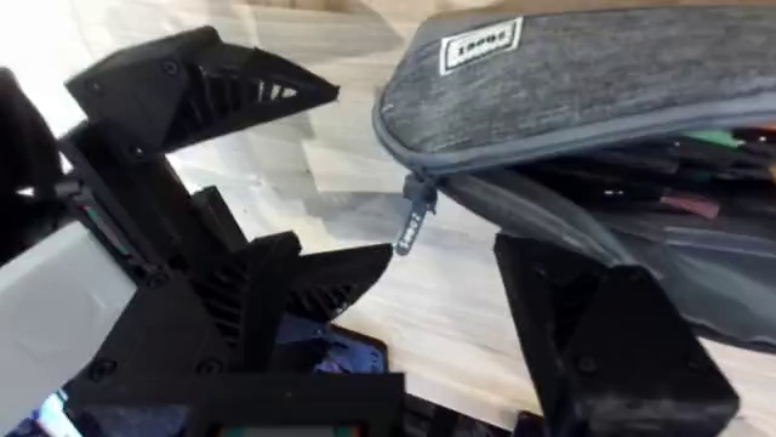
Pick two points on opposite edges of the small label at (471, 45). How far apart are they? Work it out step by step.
Physical span ≈ 3.6 cm
Edge pixels: (441, 57), (520, 28)
Span in the image = √((520 - 441)² + (57 - 28)²) = 84 px
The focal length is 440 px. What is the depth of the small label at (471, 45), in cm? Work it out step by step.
Depth = focal length × physical span / span in the image = 440 × 3.6 / 84 = 18.9 cm
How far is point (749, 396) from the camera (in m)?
0.289
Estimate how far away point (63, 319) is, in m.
0.198
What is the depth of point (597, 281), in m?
0.139
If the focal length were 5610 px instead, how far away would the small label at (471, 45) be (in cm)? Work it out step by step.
Depth = focal length × physical span / span in the image = 5610 × 3.6 / 84 = 240.4 cm
